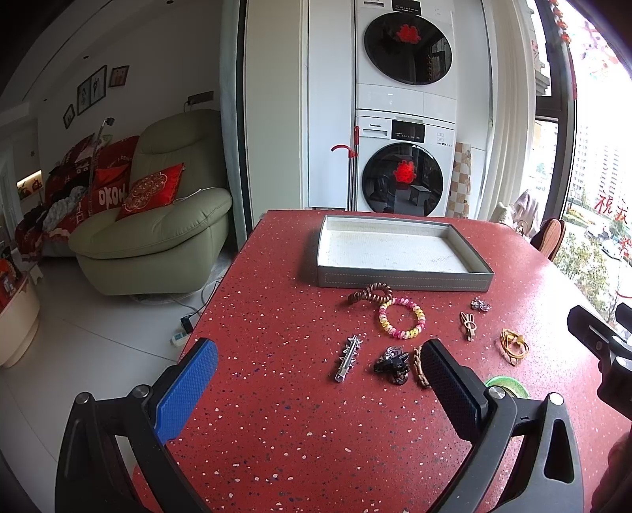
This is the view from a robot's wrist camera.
[request] Estimate depth: the empty grey tray at (402, 277). Reply in plain English.
[reply] The camera sees the empty grey tray at (402, 277) at a depth of 33.9 cm.
[request] Depth reading at the red speckled table at (276, 434)? Reply in plain English.
[reply] The red speckled table at (276, 434) appears at a camera distance of 18.0 cm.
[request] Compute the depth of the green armchair at (157, 236) in camera coordinates. Reply in plain English.
[reply] The distance from the camera to the green armchair at (157, 236) is 85.9 cm.
